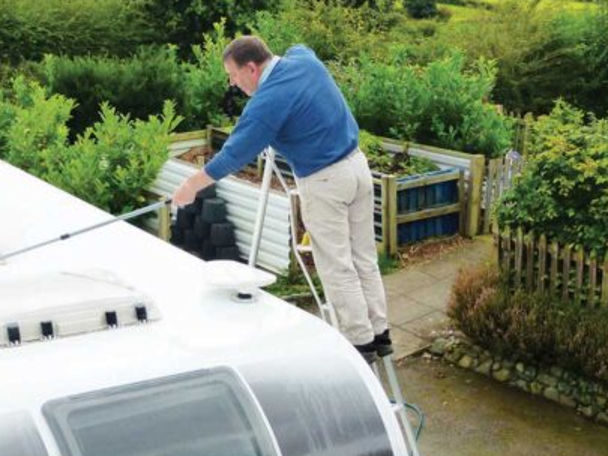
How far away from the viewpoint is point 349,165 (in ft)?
18.6

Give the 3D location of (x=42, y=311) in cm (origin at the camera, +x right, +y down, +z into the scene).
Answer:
(-87, 28, 331)

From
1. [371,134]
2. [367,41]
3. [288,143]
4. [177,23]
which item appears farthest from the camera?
[177,23]

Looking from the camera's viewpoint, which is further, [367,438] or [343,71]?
[343,71]

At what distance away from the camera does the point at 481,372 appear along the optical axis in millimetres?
8607

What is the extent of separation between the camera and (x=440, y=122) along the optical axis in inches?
498

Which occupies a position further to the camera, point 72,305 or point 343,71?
point 343,71

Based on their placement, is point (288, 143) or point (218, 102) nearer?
point (288, 143)

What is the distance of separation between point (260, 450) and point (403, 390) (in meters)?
5.20

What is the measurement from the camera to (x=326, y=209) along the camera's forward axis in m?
5.67

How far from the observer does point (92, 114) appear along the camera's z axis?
46.4ft

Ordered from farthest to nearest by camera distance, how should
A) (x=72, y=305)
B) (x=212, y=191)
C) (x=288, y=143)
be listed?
(x=212, y=191) → (x=288, y=143) → (x=72, y=305)

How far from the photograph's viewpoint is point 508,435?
756 cm

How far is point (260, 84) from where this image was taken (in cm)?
555

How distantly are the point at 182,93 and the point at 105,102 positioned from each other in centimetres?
210

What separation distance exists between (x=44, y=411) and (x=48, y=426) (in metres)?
0.05

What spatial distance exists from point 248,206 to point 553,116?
318 cm

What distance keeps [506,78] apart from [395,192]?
882cm

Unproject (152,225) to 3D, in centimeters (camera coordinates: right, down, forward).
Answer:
(-162, -2, 1074)

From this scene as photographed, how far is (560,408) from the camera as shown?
802 centimetres

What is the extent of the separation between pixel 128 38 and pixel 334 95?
15831 millimetres

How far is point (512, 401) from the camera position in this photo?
8.15 metres

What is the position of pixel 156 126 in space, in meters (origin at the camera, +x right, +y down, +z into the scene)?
(-1.70, -1.17, 11.60)
